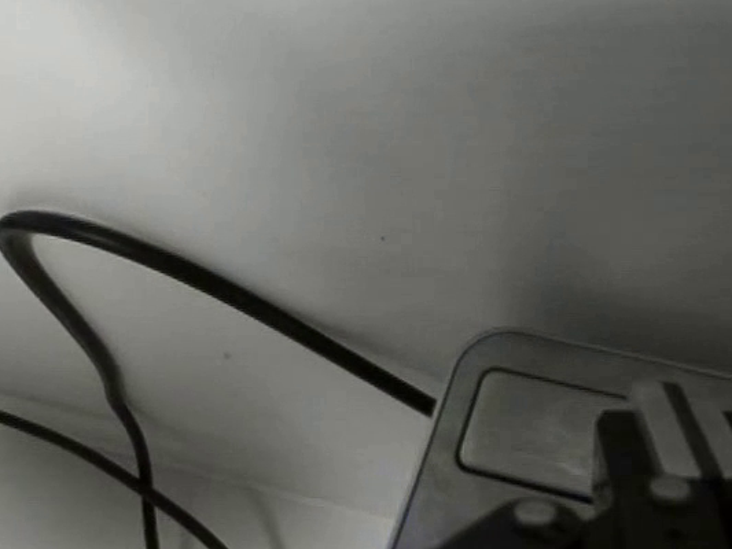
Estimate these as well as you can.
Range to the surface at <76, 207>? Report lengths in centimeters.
The surface at <76, 207> sits about 30 cm away.
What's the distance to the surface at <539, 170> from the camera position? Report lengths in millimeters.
Roughly 200 mm from the viewpoint.
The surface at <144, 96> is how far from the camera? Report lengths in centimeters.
Roughly 23 cm from the viewpoint.
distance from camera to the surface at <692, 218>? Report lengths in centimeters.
I'd estimate 19 cm.
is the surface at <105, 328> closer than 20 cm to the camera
no
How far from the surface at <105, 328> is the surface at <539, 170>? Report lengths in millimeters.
248 mm or so.
